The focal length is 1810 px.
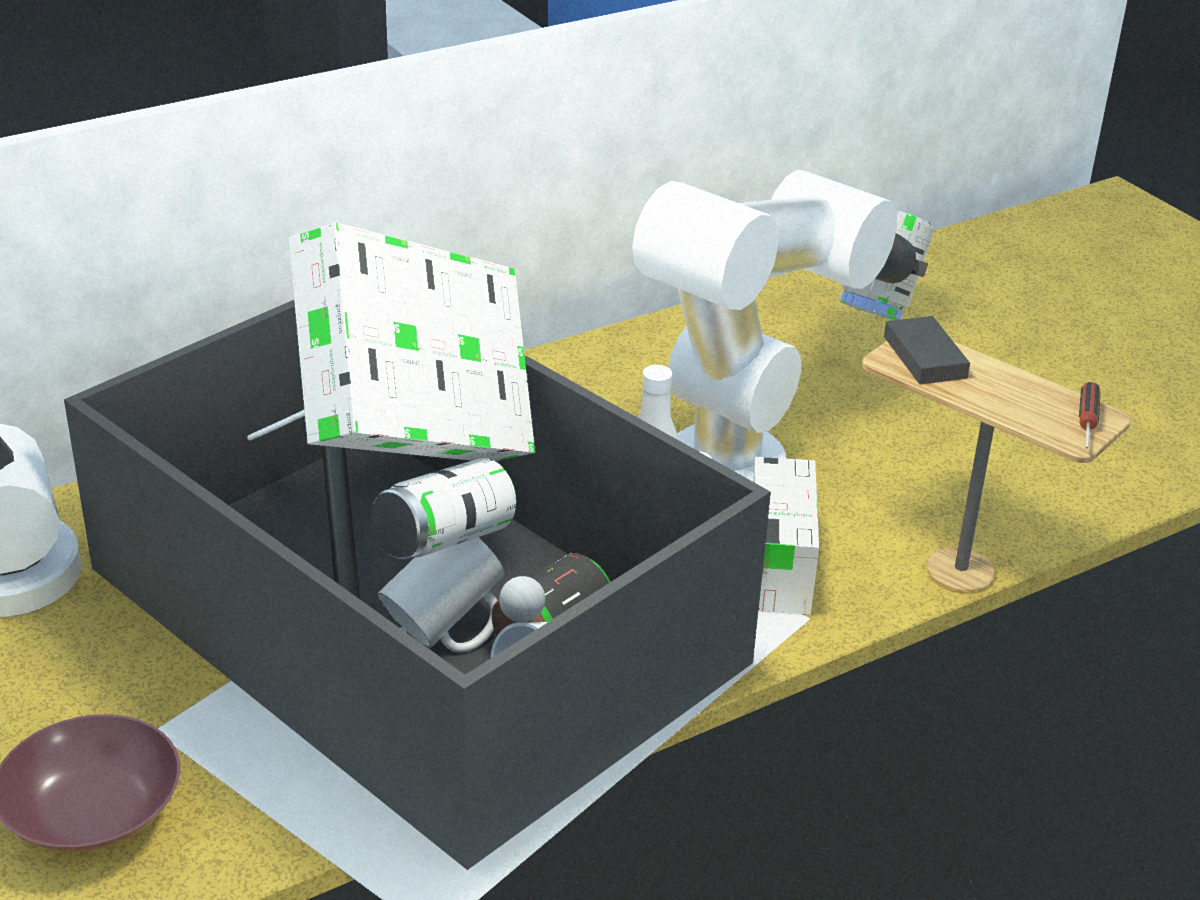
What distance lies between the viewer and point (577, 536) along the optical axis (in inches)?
77.88

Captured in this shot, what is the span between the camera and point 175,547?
5.876ft

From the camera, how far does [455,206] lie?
2261 mm

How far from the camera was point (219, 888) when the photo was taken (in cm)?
160.4

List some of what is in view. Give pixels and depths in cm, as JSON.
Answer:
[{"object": "box", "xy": [789, 534], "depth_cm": 189.9}, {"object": "jar", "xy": [443, 508], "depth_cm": 174.6}]

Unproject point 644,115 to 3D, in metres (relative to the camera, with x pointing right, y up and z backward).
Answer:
(0.058, 0.434, -2.348)

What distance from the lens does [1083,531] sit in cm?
207.3

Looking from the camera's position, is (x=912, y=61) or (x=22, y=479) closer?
(x=22, y=479)

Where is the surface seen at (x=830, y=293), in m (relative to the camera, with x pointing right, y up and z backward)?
(0.319, 0.216, -2.503)

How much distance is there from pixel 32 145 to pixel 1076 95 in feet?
5.251

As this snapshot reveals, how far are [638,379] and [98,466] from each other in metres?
0.736

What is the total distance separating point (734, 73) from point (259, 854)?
49.03 inches

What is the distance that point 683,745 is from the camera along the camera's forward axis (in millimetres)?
2834

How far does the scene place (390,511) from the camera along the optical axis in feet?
5.735

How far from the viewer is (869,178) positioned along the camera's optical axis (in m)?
2.630

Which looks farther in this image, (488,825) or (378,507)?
(378,507)

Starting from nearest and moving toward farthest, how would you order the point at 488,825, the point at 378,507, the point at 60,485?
the point at 488,825
the point at 378,507
the point at 60,485

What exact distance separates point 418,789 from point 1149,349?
49.67 inches
